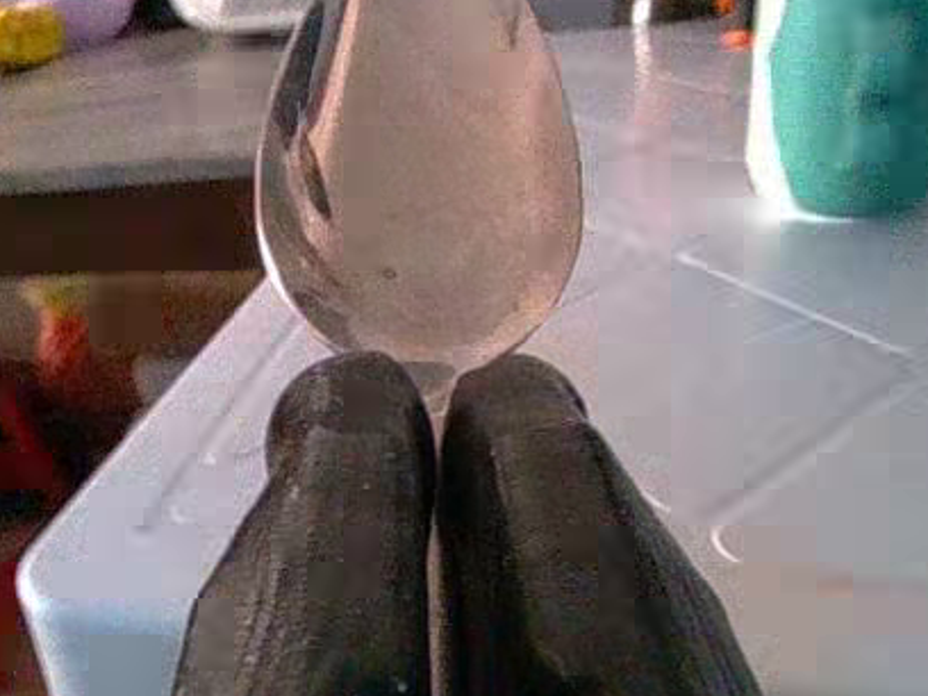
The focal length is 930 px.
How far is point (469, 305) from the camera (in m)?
0.12
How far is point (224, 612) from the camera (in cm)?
6.3
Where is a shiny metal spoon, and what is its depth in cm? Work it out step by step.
Position in the image: (417, 151)
Edge pixels: (281, 69), (578, 242)
Span in pixels = sqrt((578 - 281)^2 + (242 - 69)^2) = 344 px
True span: about 4.6 cm
Depth = focal length * true span / span in pixels = 930 * 4.6 / 344 = 12.4 cm
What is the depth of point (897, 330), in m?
0.27
